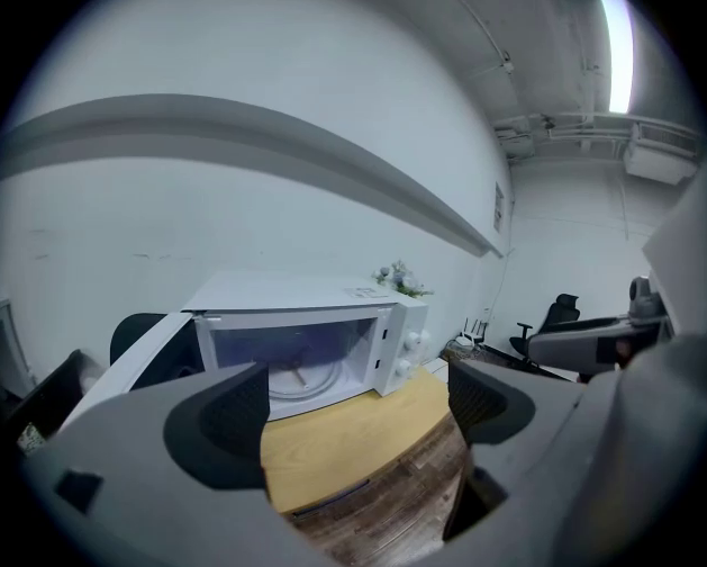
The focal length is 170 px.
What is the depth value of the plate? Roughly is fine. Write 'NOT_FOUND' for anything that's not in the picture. 342 mm.
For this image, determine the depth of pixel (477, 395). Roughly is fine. 69 mm.
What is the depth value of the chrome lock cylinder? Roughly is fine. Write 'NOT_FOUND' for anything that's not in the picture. NOT_FOUND
